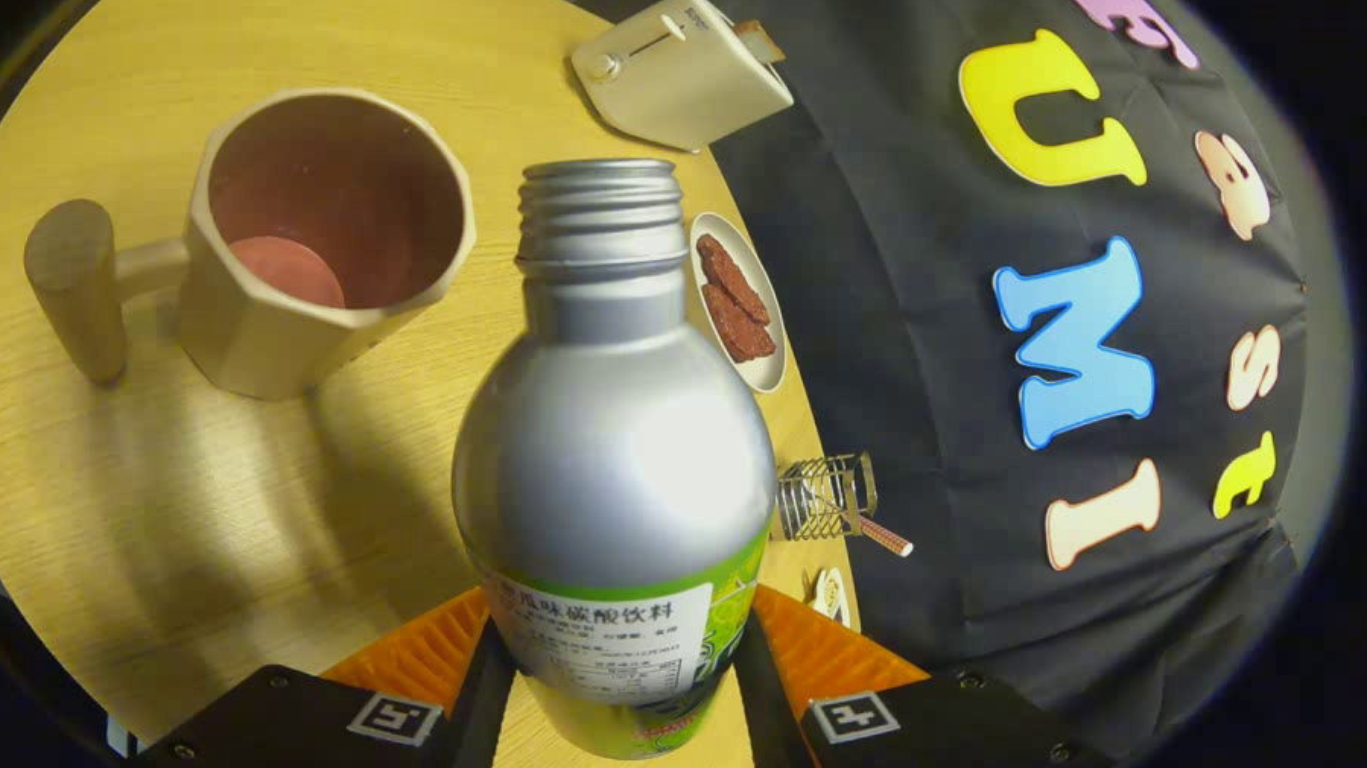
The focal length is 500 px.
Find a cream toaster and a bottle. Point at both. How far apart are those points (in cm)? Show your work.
Cream toaster: pixel (680, 67), depth ≈ 34.4 cm
Bottle: pixel (615, 463), depth ≈ 7.2 cm
Offset across the image ≈ 33.8 cm
Depth offset = 34.4 − 7.2 = 27.2 cm
Straight-line distance = √(offset across the image² + depth offset²) = √(33.8² + 27.2²) = 43.4 cm
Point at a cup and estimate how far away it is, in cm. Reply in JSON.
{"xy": [330, 242], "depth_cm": 18.4}
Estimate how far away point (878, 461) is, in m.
0.754
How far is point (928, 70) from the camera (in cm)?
50.5
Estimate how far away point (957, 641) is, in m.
0.697
